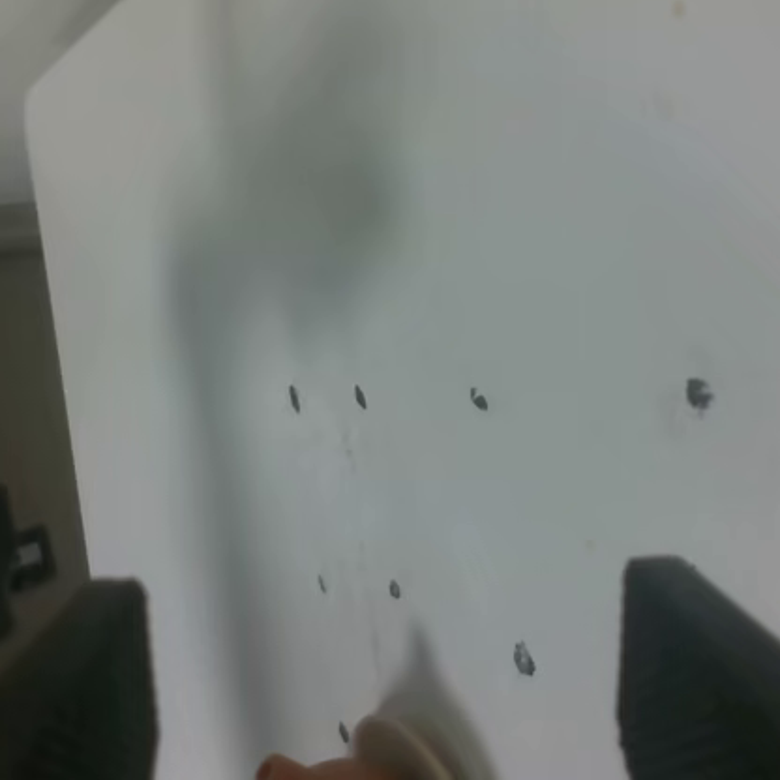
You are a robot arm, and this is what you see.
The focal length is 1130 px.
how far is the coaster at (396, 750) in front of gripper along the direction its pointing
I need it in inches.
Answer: 9.7
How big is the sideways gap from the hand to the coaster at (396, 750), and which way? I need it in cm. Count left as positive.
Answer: -2.1
